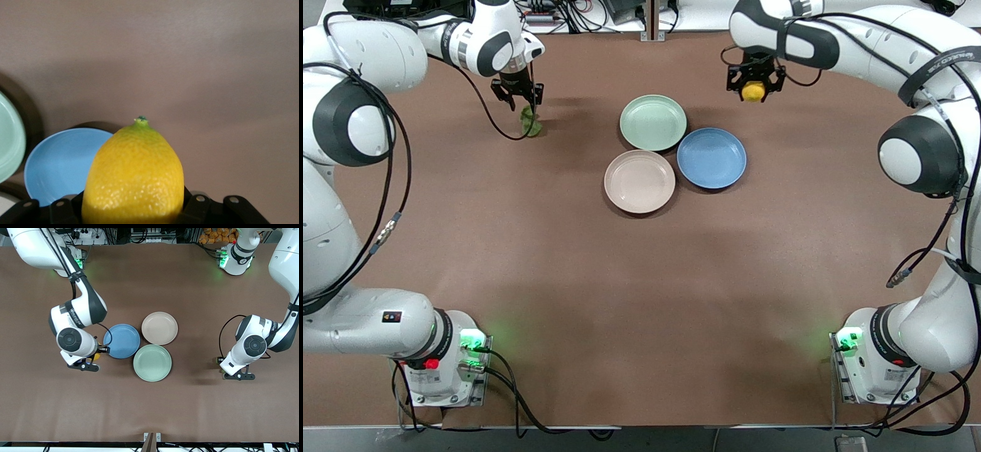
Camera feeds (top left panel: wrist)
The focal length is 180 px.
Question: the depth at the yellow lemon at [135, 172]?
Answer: I'd estimate 88 millimetres.

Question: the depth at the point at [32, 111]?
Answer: I'd estimate 280 millimetres.

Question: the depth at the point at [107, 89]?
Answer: I'd estimate 282 millimetres.

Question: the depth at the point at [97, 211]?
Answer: I'd estimate 86 millimetres.

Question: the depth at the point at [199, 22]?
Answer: I'd estimate 263 millimetres.

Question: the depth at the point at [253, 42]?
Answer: I'd estimate 280 millimetres.

